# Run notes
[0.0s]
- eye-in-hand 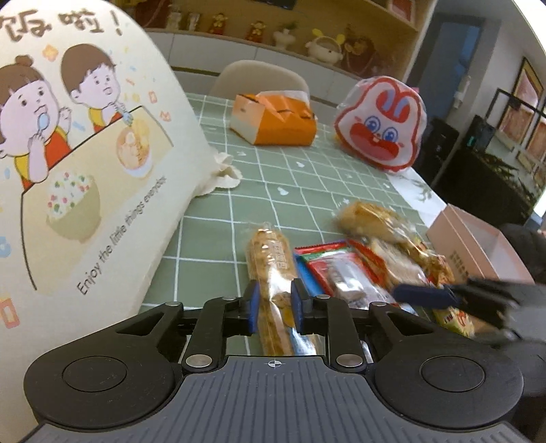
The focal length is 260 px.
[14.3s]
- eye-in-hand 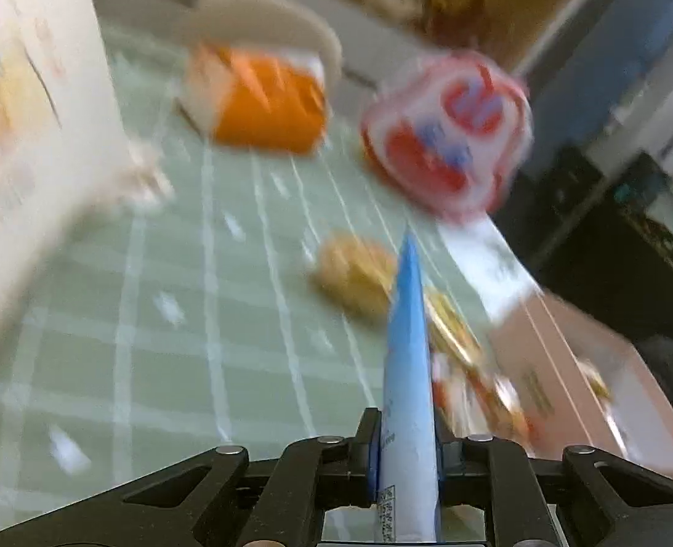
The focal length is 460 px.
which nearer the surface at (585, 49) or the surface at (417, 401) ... the surface at (417, 401)
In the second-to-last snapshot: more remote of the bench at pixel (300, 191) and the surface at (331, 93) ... the surface at (331, 93)
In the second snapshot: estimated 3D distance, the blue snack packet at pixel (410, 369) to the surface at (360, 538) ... 4 inches
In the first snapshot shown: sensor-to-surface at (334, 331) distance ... 3 inches
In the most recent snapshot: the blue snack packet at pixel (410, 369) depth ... 5 inches
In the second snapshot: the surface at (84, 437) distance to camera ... 6 inches
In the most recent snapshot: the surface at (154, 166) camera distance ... 13 inches
